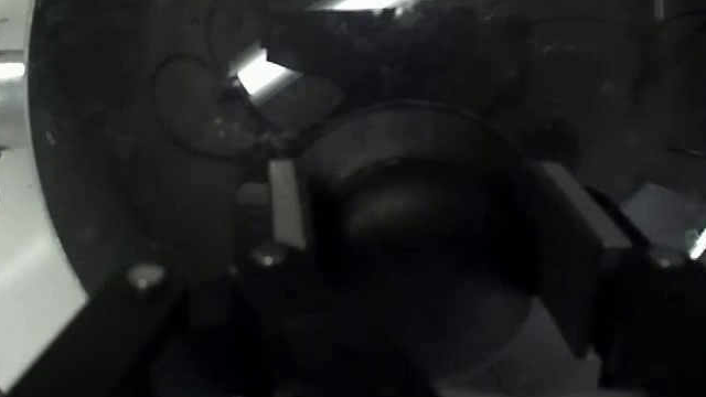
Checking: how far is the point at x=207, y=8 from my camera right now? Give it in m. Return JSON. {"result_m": 0.209}
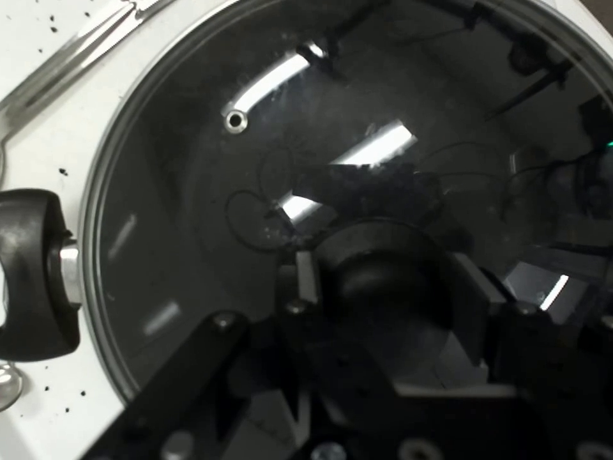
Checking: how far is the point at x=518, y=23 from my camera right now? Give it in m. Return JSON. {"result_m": 0.201}
